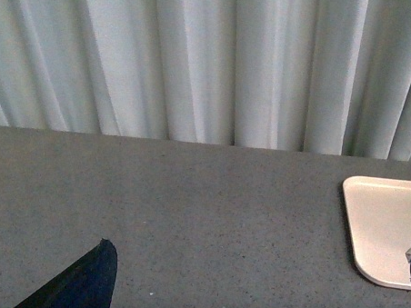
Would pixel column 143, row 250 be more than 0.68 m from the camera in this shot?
no
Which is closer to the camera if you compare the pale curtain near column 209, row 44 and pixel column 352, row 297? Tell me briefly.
Closer: pixel column 352, row 297
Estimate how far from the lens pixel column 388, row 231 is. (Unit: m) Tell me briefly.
0.460 m, roughly.
